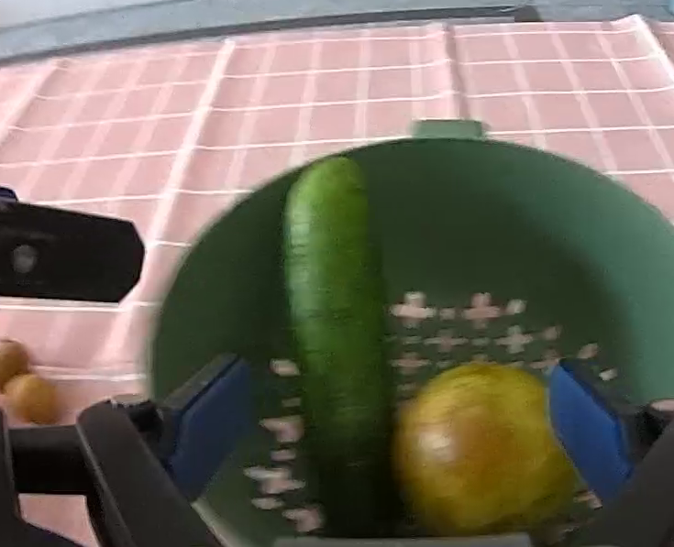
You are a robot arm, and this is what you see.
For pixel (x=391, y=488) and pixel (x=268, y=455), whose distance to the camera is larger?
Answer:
Pixel (x=268, y=455).
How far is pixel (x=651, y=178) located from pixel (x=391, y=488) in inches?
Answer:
9.9 inches.
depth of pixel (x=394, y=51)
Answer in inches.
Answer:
19.9 inches.
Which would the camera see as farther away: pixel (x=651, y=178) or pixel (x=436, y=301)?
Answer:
Pixel (x=651, y=178).
